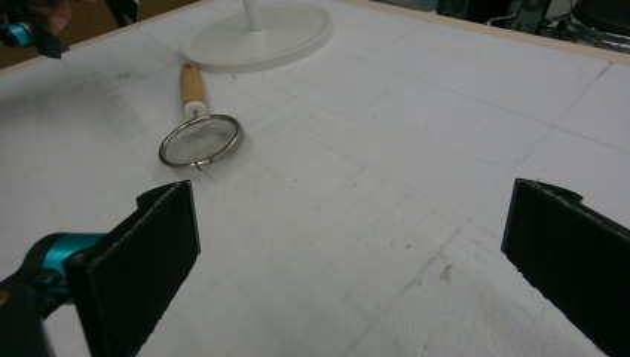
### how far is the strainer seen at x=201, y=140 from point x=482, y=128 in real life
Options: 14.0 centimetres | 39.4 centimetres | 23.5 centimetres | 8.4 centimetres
23.5 centimetres

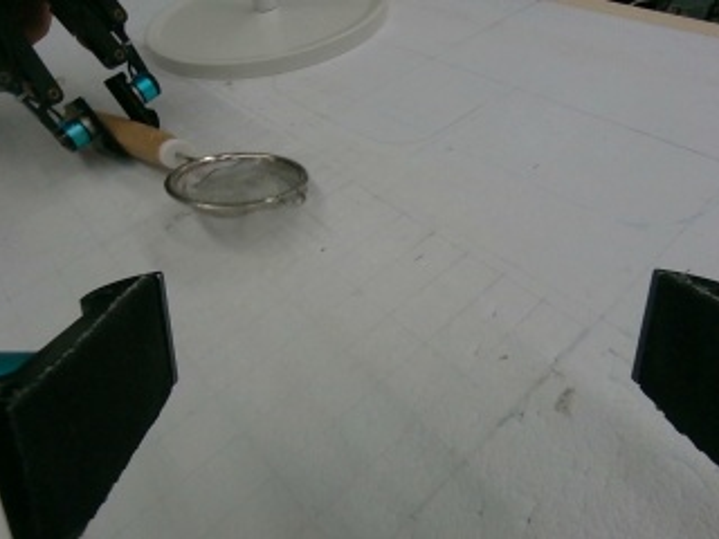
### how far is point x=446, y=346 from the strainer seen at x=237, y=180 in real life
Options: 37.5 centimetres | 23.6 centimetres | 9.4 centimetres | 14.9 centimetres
14.9 centimetres

